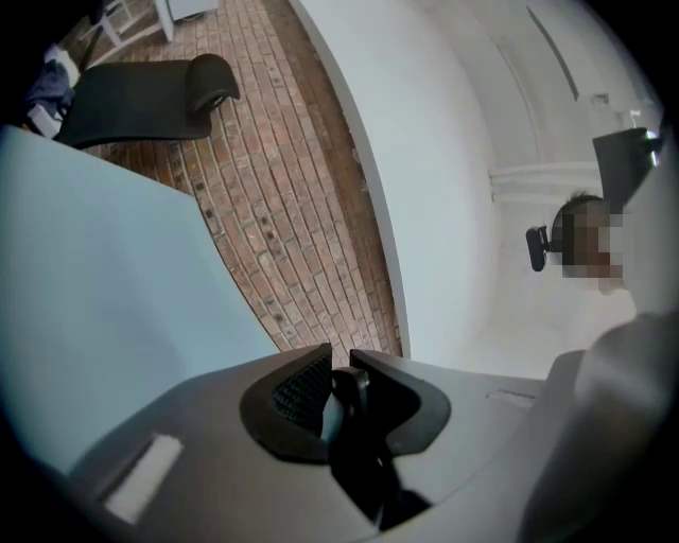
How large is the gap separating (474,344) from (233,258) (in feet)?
7.969

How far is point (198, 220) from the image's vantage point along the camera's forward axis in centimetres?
43.1

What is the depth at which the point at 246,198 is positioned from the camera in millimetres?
522

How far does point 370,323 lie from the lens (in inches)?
36.57

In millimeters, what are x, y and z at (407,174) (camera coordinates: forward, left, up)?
(623, -306, 427)

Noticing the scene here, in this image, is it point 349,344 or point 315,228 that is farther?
point 349,344

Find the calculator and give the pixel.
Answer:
(349, 415)

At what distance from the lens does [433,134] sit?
628 millimetres

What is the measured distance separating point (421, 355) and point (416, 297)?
54.7 centimetres

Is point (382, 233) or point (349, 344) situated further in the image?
point (349, 344)

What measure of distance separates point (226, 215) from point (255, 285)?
29.5cm

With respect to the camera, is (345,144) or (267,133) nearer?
(267,133)

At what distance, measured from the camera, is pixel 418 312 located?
85.9cm

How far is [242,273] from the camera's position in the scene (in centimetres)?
57.7

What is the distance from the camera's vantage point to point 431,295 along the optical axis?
0.873 metres

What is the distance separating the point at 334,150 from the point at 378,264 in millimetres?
598

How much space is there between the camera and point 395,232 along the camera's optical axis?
2.189ft

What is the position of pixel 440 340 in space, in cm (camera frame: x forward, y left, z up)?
(107.2, -79.3, -55.9)
